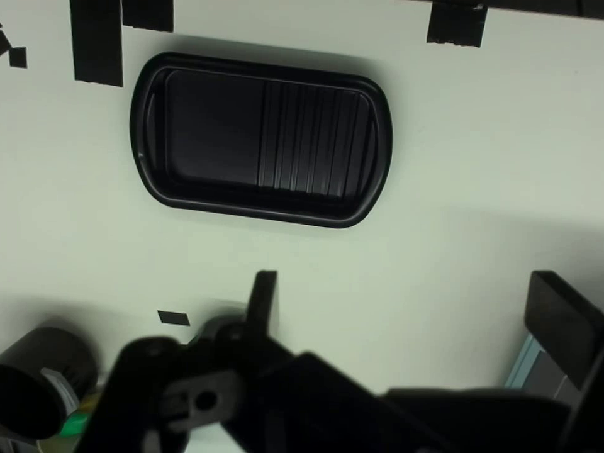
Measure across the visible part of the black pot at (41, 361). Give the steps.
Physical size ≈ 10.8 cm
Opposite edges: (12, 344), (67, 418)
Size in the image = sqrt((67 - 12)^2 + (418 - 344)^2) = 92 px
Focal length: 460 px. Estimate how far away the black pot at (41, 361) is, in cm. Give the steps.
Distance from the camera = focal length * physical size / size in the image = 460 * 10.8 / 92 = 54.0 cm
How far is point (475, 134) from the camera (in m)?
0.46
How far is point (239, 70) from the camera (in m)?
0.43
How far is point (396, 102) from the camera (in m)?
0.45
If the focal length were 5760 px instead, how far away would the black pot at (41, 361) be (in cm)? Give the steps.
Distance from the camera = focal length * physical size / size in the image = 5760 * 10.8 / 92 = 676.2 cm
